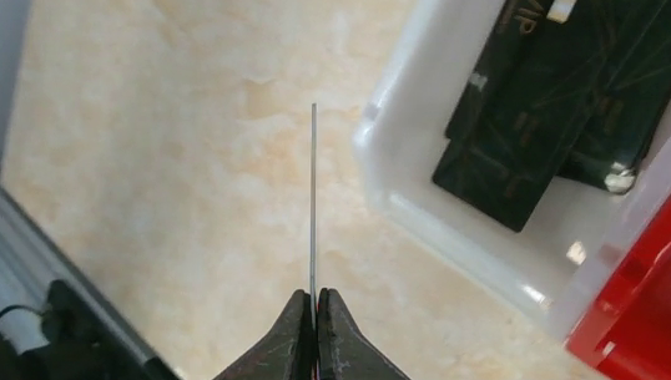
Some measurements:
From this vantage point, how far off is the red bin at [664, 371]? About 8.2 inches
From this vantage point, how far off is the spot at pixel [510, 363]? About 11.3 inches
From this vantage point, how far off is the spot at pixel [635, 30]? About 9.1 inches
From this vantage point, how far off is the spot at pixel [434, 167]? About 11.2 inches
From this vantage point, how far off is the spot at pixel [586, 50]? About 9.4 inches
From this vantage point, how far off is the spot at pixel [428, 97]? About 10.1 inches
